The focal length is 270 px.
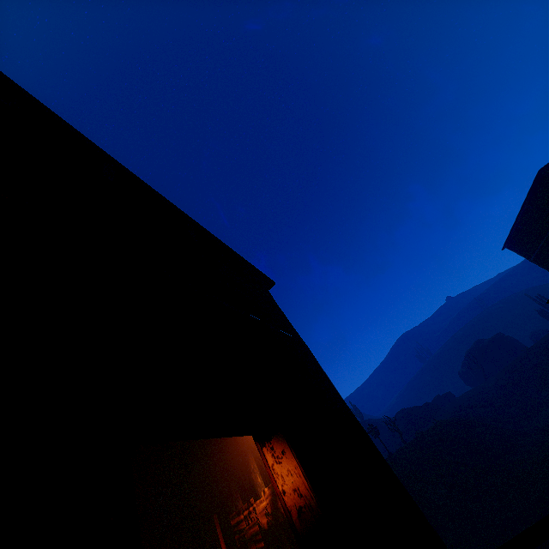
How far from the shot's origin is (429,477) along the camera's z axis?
20.2m

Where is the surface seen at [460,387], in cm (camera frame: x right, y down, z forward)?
(4195, 2548, 6200)

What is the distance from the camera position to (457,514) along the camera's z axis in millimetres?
16984

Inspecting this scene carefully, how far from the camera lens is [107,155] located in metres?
4.00

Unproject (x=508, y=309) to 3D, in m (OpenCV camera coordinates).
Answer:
(53.75, 7.99, 63.12)

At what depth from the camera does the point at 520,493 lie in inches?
667

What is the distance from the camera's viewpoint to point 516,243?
22.3 m

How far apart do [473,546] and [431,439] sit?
11.3 metres

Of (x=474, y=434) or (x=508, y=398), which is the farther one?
(x=508, y=398)

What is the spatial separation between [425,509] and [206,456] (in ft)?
62.9

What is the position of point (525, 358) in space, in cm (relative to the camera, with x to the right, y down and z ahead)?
(3182, 1061, 3481)

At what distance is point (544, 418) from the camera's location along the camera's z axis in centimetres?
2789

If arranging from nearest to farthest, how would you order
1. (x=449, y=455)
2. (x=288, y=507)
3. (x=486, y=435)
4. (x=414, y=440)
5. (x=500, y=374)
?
1. (x=288, y=507)
2. (x=449, y=455)
3. (x=486, y=435)
4. (x=414, y=440)
5. (x=500, y=374)

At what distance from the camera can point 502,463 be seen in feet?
66.6

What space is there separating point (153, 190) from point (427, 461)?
28.2 m

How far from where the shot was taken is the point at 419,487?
19.3 m

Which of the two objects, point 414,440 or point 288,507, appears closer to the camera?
point 288,507

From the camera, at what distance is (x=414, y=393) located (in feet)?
245

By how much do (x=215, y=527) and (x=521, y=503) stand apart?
21180mm

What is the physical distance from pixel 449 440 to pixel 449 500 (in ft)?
26.1

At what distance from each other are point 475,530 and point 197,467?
64.3 ft

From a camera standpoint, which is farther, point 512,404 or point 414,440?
point 512,404

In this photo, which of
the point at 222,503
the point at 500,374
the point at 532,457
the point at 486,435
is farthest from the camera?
the point at 500,374
